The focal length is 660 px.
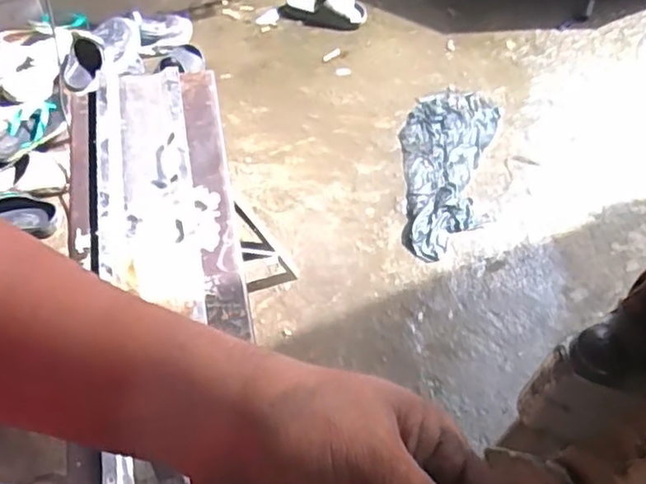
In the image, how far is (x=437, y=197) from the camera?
5.720 ft

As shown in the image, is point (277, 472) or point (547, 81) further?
point (547, 81)

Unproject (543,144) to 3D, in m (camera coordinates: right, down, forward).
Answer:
(0.640, -0.283, 1.903)

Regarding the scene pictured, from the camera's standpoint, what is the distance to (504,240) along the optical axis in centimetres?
168.6

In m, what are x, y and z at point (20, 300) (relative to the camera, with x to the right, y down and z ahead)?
(-0.143, 0.027, 0.309)

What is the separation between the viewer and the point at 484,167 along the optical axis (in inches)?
72.51

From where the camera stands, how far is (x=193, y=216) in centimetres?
109.1

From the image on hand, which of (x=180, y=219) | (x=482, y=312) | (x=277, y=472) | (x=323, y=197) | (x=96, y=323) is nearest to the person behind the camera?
(x=277, y=472)

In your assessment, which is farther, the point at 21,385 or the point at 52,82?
the point at 52,82

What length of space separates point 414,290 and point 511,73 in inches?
36.49

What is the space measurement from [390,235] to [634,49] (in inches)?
46.29

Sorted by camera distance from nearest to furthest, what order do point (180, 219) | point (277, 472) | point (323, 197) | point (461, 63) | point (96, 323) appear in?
point (277, 472)
point (96, 323)
point (180, 219)
point (323, 197)
point (461, 63)

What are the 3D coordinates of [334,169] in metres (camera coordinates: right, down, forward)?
(0.030, -0.196, 1.784)

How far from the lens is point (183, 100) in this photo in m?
1.209

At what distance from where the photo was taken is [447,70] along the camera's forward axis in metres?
2.050

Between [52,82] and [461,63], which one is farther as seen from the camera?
[461,63]

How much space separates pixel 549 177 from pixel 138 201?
3.936 ft

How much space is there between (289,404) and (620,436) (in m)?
0.184

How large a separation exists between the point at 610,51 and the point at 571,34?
142 mm

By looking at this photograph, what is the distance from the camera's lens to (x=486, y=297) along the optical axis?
158.6 cm

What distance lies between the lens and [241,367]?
277 mm

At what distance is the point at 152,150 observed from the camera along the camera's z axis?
1152 millimetres

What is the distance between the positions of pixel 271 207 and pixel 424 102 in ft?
2.002
